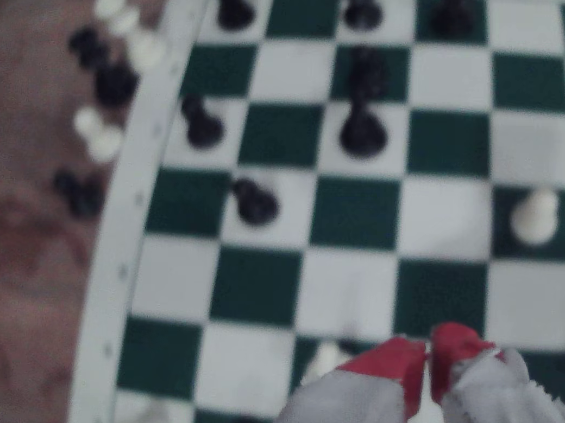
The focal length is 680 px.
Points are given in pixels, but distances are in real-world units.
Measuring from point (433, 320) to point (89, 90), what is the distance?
0.188 meters

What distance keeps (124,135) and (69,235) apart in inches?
2.00

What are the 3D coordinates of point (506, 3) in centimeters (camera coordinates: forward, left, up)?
(28.0, -9.9, 9.6)

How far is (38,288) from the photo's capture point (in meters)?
0.271

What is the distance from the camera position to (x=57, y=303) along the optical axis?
267 millimetres

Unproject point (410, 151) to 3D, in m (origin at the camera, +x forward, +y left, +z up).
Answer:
(0.263, -0.051, 0.024)

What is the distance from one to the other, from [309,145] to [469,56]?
79 mm

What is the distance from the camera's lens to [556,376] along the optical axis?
0.227 metres

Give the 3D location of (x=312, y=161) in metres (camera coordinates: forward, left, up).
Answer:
(0.268, -0.012, 0.020)

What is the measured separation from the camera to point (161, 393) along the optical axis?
0.813 ft

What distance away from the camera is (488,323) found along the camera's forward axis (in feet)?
0.777

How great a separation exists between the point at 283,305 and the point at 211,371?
38mm

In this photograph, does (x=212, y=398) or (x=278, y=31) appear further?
(x=278, y=31)

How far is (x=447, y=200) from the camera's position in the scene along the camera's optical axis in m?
0.254

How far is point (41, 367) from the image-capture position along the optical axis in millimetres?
260

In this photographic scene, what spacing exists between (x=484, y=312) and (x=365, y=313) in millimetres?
44

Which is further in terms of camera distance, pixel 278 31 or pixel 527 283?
pixel 278 31

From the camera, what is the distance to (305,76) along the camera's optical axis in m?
0.282

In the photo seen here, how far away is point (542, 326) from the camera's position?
0.764 ft

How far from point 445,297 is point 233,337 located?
8.1cm
